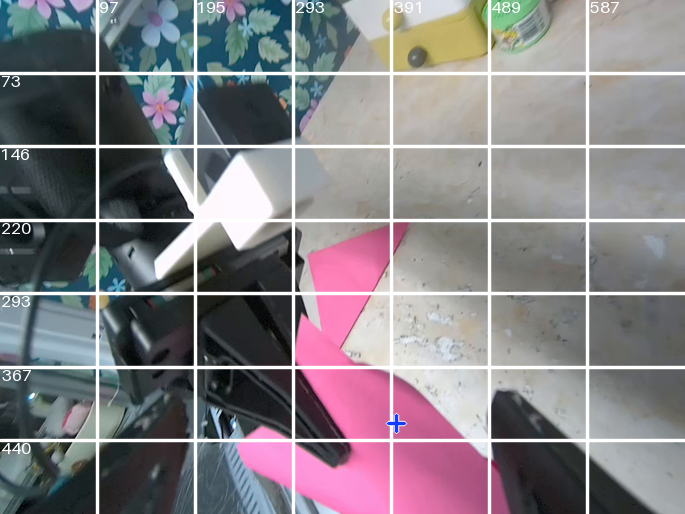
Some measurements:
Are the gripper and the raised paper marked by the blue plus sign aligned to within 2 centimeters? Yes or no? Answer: No.
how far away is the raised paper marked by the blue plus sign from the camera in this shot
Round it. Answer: 13 centimeters.
